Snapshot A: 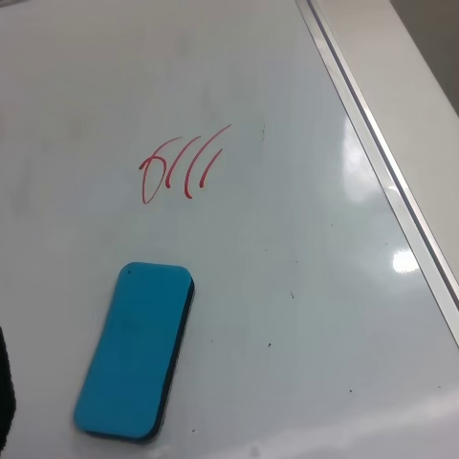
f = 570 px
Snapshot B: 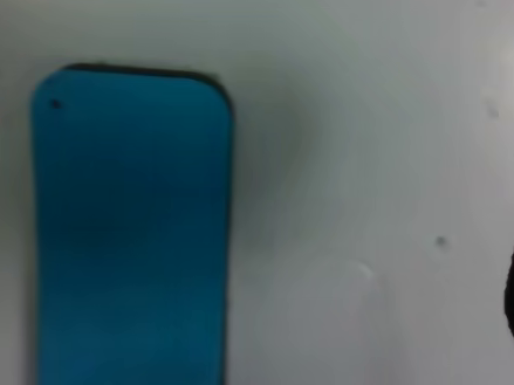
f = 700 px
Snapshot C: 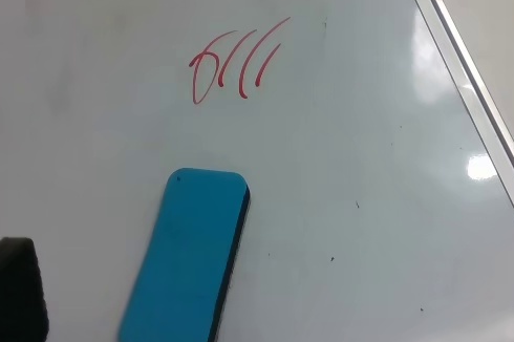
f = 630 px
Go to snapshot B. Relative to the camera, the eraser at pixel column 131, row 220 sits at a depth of 187 mm.
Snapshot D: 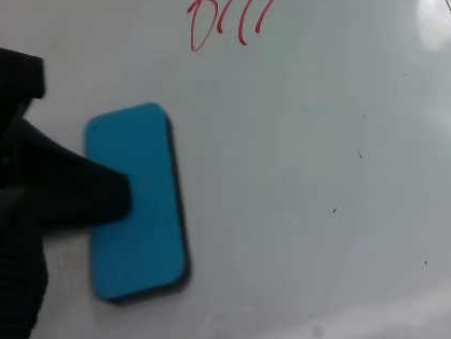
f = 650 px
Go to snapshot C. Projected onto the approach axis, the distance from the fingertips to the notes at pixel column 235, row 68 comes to 363 mm.
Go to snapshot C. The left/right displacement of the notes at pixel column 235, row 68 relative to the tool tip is 46 mm to the left.
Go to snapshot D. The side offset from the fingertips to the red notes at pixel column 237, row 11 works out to 47 mm to the left.
